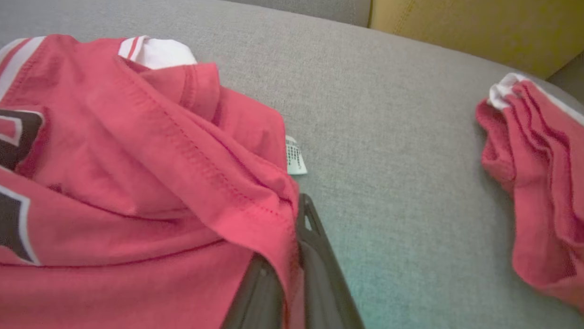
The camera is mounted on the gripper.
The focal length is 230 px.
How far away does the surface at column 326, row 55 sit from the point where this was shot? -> 23.3 cm
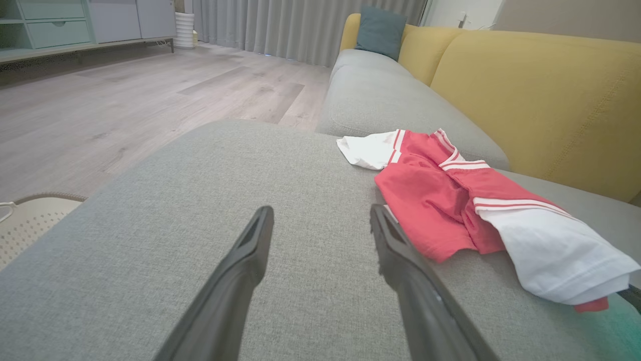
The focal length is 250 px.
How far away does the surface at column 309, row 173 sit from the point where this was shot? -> 34.4 cm
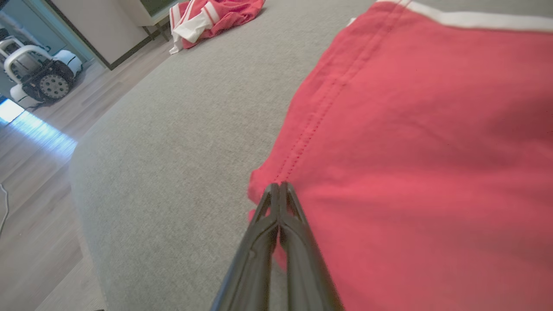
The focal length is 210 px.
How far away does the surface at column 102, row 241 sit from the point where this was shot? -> 19.6 cm
